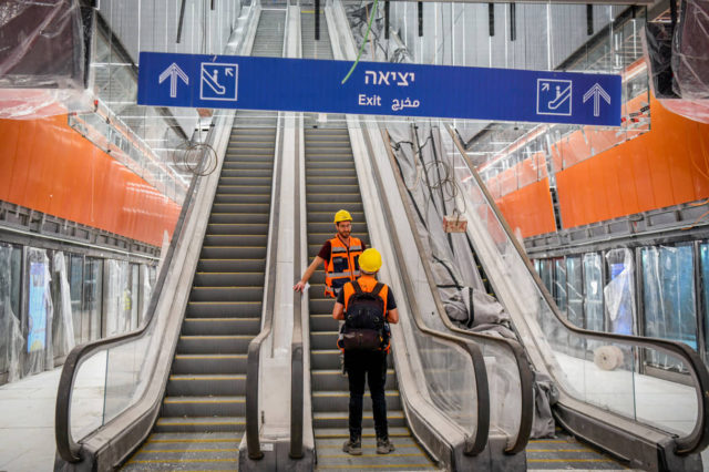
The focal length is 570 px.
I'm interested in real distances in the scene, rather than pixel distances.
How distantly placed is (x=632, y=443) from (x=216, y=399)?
3495 mm

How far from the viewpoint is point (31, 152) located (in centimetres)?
739

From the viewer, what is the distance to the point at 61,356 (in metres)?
9.50

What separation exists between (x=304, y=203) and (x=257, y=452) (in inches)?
193

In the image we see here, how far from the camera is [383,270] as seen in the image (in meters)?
7.00

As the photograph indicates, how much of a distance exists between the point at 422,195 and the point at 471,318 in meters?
3.07

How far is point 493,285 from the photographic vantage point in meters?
7.16

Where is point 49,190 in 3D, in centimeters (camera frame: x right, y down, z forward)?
(-424, -64, 798)

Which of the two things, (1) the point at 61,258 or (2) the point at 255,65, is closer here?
(2) the point at 255,65

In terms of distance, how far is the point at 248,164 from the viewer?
405 inches

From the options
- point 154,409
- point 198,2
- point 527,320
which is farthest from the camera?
point 198,2

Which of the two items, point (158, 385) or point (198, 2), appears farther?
point (198, 2)

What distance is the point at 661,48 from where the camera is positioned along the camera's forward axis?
5.54 metres

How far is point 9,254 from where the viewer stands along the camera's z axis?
25.4 ft

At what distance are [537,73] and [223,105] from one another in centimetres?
364

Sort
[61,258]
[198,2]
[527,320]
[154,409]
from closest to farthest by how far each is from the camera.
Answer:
[154,409] → [527,320] → [61,258] → [198,2]

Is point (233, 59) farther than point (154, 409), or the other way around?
point (233, 59)

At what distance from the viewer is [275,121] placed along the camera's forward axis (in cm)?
1286

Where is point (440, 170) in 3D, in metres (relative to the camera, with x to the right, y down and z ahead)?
(1.42, -1.09, 9.49)

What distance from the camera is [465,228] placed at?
759 cm

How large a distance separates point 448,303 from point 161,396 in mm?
3122

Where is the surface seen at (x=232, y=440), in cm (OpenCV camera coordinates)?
(-101, 169, 475)

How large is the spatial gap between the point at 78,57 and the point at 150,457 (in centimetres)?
330
